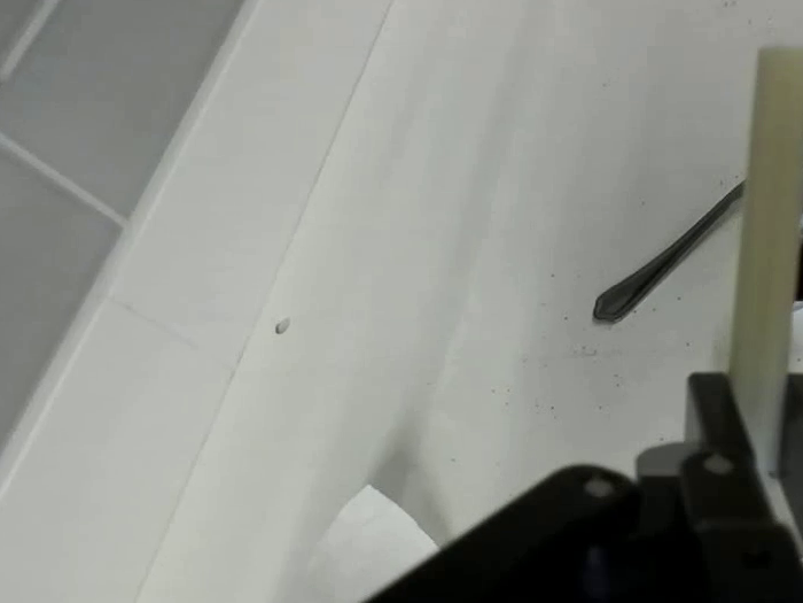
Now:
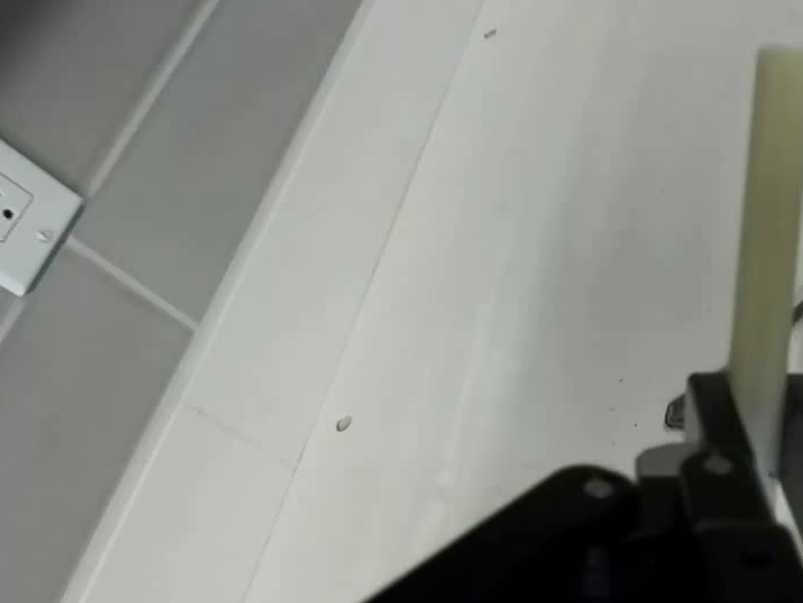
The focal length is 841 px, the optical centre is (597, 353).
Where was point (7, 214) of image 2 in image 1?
out of view
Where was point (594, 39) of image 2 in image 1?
out of view
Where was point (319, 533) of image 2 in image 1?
[256, 432]
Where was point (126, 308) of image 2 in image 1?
[46, 199]
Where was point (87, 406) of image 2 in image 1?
[6, 296]
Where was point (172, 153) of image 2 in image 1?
[92, 40]
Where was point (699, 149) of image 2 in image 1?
[643, 41]
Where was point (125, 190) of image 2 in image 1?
[41, 75]
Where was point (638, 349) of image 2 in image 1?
[572, 243]
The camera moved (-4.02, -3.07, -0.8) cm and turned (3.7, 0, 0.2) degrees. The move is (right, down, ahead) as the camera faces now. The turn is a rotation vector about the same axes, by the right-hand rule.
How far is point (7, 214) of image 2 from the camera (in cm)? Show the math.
In image 1: out of view, so can't triangulate
Depth by eye ≈ 45.7 cm
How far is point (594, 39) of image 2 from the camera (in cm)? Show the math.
In image 1: out of view, so can't triangulate
Depth by eye ≈ 72.6 cm
